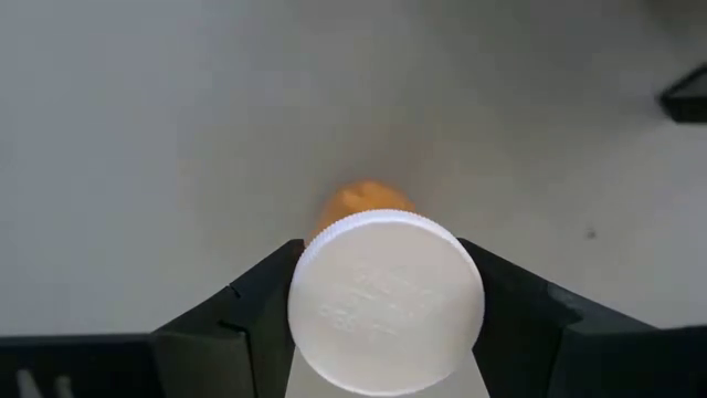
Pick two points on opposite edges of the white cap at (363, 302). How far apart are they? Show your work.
True span ≈ 4.4 cm
Edges: (288, 302), (483, 302)
Span in the image = 483 - 288 = 195 px
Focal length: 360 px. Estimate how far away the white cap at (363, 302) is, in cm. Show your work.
Distance from the camera = focal length × true span / span in the image = 360 × 4.4 / 195 = 8.1 cm
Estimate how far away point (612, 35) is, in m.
0.126
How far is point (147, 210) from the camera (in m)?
0.148
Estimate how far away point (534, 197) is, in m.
0.141
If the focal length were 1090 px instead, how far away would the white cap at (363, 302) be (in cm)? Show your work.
Distance from the camera = focal length × true span / span in the image = 1090 × 4.4 / 195 = 24.6 cm
